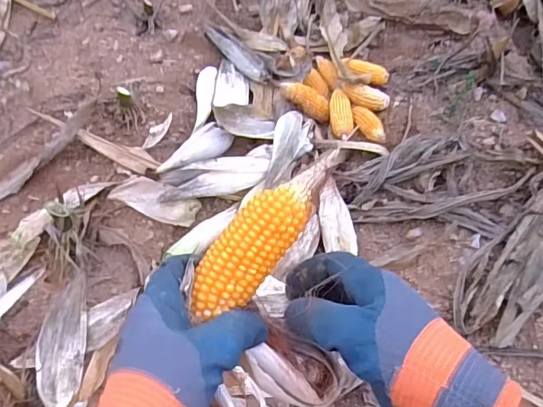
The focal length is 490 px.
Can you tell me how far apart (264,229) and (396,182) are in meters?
0.676

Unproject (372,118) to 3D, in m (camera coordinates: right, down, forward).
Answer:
(0.220, -0.186, 1.059)

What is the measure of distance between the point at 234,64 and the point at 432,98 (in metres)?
0.458

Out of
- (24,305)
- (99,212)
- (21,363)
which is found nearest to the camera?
(21,363)

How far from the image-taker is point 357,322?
28.6cm

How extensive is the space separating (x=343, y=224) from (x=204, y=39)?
2.007ft

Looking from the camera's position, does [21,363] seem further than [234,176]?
No

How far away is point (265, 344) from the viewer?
1.066 ft

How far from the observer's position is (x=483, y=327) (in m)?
0.742

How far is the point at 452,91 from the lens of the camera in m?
1.068

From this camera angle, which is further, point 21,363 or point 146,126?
point 146,126

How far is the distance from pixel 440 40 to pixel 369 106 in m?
0.278

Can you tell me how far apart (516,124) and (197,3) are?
2.640ft

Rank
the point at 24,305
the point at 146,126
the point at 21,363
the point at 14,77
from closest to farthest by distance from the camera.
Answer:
the point at 21,363
the point at 24,305
the point at 146,126
the point at 14,77

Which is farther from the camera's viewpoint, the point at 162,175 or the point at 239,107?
the point at 239,107

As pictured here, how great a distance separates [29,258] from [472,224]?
0.744 meters

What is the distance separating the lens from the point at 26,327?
74.4 cm

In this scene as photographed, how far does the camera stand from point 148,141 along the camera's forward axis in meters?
0.954

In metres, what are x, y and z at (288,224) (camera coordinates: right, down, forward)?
(0.011, 0.013, 0.312)

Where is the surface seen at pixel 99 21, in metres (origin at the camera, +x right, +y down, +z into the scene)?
(-0.433, -0.458, 1.230)

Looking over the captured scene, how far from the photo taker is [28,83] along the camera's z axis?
3.731 ft

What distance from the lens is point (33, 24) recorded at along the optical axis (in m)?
1.318

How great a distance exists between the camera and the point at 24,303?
0.768m
